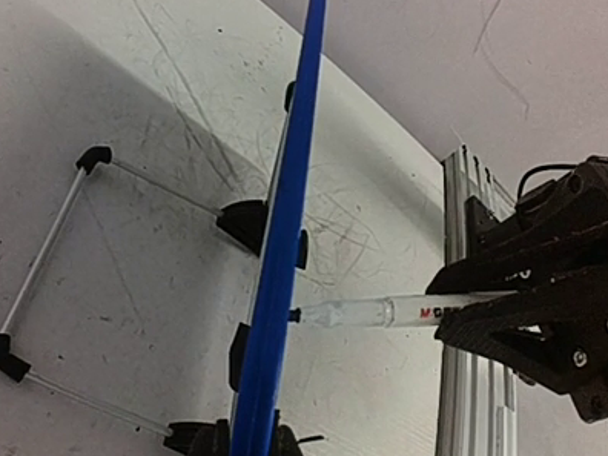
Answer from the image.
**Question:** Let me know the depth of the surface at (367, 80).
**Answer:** 68.5 centimeters

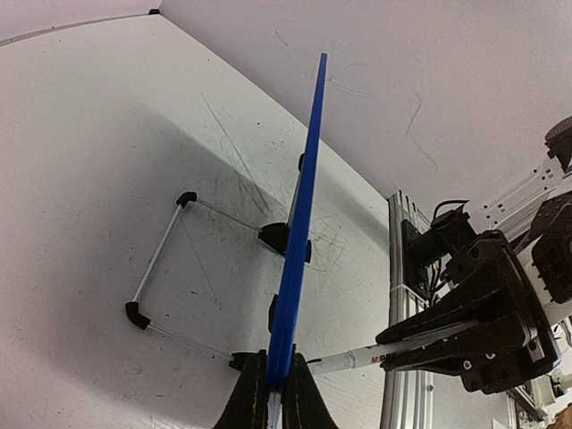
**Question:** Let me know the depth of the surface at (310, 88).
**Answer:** 62.9 centimeters

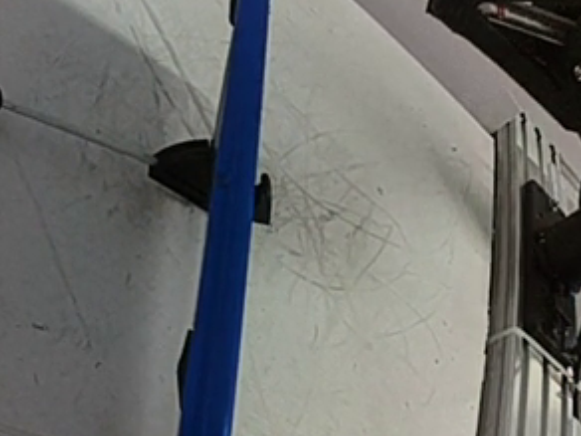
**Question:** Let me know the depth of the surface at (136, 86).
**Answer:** 38.0 centimeters

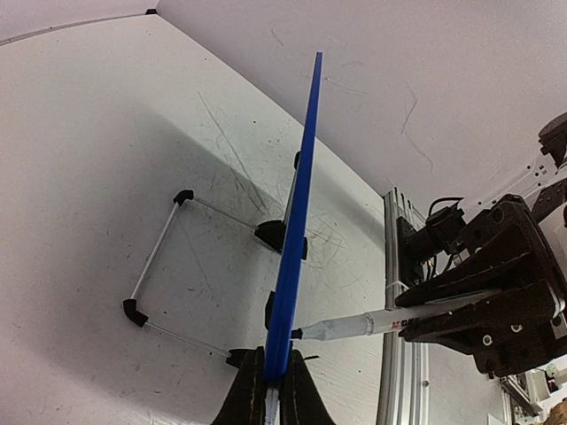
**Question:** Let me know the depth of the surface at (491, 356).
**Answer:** 13.0 centimeters

